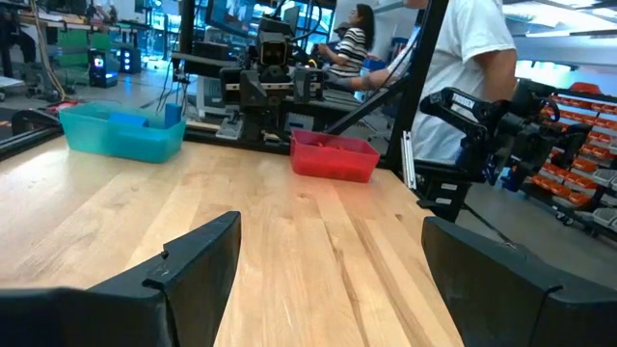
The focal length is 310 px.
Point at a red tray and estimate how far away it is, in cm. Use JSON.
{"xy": [335, 157], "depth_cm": 65.8}
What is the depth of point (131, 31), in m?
4.303
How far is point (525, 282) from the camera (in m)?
0.067
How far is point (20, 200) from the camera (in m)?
0.393
